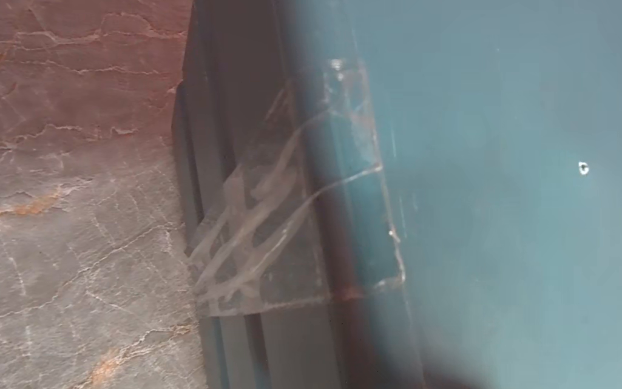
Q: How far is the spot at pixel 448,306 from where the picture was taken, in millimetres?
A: About 92 mm from the camera.
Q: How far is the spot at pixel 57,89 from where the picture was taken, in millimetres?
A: About 285 mm from the camera.
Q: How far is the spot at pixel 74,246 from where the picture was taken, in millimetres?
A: About 267 mm from the camera.
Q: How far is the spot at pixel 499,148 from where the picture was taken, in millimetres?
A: About 111 mm from the camera.
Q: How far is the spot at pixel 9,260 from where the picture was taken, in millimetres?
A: About 254 mm from the camera.
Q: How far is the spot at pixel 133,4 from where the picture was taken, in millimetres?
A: About 316 mm from the camera.
